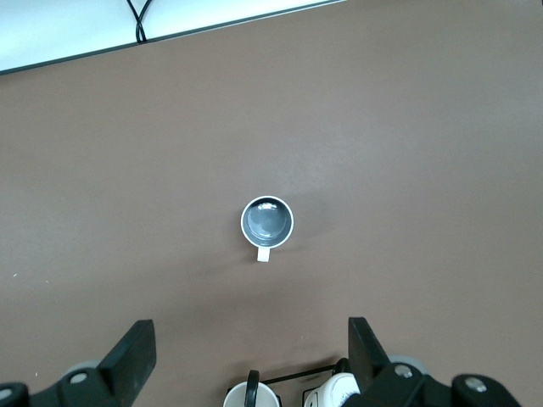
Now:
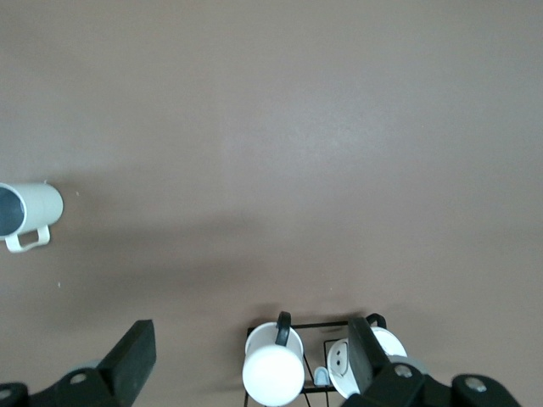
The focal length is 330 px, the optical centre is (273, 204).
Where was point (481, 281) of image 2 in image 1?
[446, 307]
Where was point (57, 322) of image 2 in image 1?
out of view
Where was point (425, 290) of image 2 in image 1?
[393, 325]
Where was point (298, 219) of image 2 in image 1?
[259, 274]
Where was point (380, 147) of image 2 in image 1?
[325, 195]
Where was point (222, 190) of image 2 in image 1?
[184, 257]
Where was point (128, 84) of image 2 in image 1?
[85, 173]
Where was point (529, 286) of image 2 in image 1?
[492, 305]
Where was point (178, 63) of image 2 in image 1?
[128, 147]
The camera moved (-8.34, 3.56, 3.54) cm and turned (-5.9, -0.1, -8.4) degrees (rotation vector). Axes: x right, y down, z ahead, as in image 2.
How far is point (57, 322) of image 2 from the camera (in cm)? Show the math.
In image 1: out of view, so can't triangulate
Depth by eye ~ 60.7 cm
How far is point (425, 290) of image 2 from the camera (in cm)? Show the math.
In image 1: (393, 325)
Lens distortion: small
Without the rotation = (393, 325) rotated by (5.9, 0.1, 8.4) degrees = (374, 303)
Parallax in x = 374 - 425 = -51 px
Pixels from centre = 374 - 273 = 101 px
Depth = (focal length * move right - pixels from centre * move ahead) / parallax = (330 * (-8.34) - 101 * 3.54) / (-51) = (-2752.2 - 357.54) / (-51) = -3109.74 / (-51) = 61.0 cm
